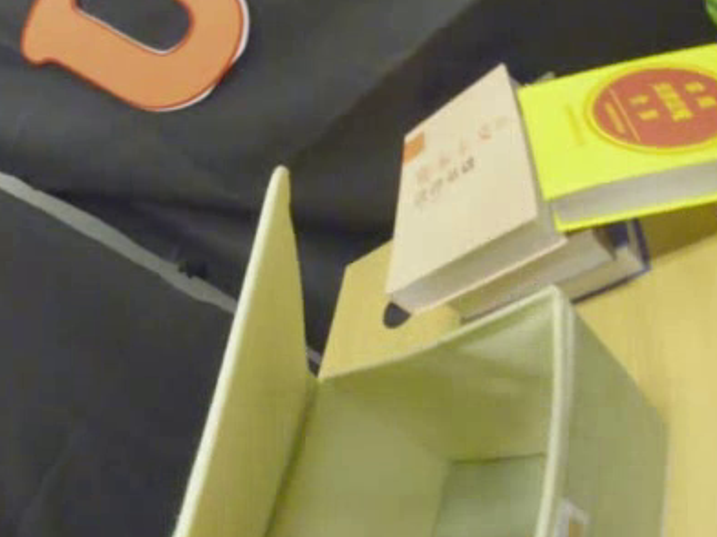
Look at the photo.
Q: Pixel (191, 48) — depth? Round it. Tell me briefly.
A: Approximately 0.71 m.
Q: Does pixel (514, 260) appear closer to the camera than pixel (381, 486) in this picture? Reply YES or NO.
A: NO
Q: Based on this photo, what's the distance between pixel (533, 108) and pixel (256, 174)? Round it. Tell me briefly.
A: Roughly 0.45 m in a straight line.
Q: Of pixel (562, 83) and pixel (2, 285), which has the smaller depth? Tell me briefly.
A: I'd say pixel (562, 83).
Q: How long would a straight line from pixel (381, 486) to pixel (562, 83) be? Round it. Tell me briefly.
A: Around 0.44 m, point to point.
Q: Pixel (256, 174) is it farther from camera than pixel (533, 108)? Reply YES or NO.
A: YES
